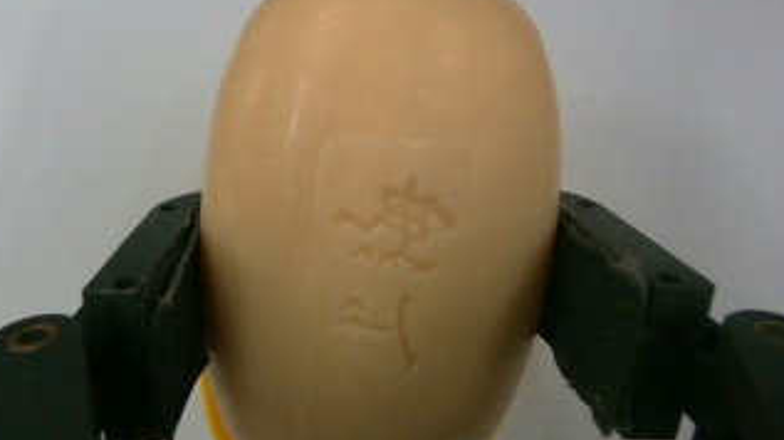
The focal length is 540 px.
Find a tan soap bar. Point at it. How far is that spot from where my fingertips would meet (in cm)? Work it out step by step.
Where the fingertips would meet: at (374, 223), depth ≈ 11.4 cm
Tan soap bar: at (382, 203), depth ≈ 7.4 cm
Ahead = object depth - fingertip depth = 7.4 - 11.4 = -4.0 cm
Right of the fingertips ≈ -0.2 cm
Down from the fingertips ≈ -0.5 cm
Distance = √(ahead² + right² + down²) = √((-4.0)² + (-0.2)² + (-0.5)²) = 4.0 cm
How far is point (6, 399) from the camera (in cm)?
5.7
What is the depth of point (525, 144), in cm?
7.9
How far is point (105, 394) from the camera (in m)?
0.070
